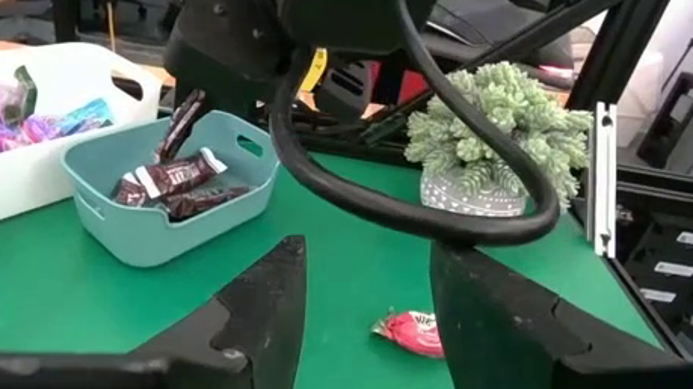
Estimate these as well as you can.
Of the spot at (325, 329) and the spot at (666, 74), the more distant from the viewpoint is the spot at (666, 74).
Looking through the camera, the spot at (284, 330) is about 74 millimeters away.
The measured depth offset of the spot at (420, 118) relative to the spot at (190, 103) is 127 millimeters.
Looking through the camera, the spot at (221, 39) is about 209 millimeters away.
